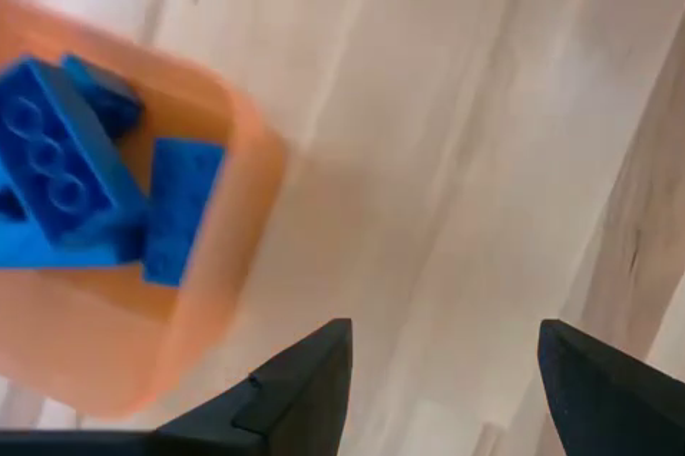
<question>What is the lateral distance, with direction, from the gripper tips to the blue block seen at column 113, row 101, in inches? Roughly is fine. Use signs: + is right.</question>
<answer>-6</answer>
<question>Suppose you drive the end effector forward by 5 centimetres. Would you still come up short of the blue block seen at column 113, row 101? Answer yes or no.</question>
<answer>yes</answer>
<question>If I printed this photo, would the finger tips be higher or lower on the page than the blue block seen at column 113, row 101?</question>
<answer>lower</answer>
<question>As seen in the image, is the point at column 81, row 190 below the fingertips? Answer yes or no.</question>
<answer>no</answer>
